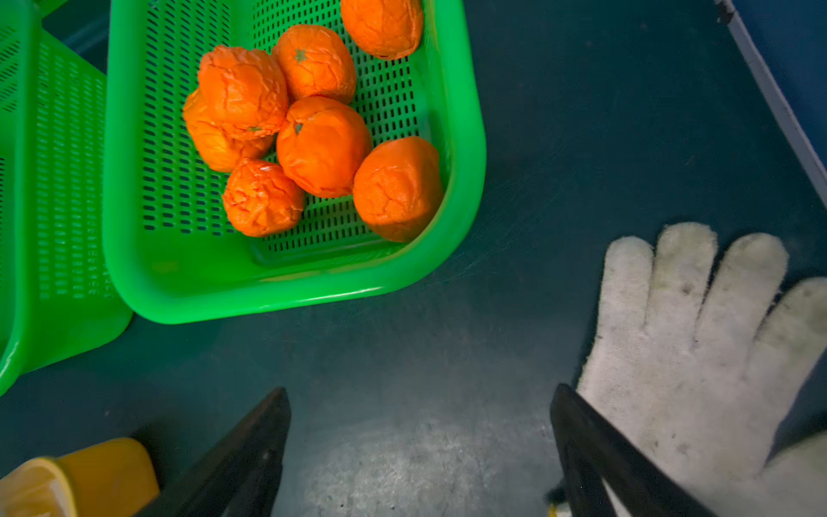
How far is the white glove located at (x=698, y=336) laterally from where the fingertips are (inches)? Use a full sentence.
Seen from the wrist camera, the white glove located at (x=698, y=336) is offset from the fingertips by 7.0 inches right.

Would the white glove located at (x=698, y=336) remain out ahead of the end effector after it moves 6 inches forward? (yes/no)
No.

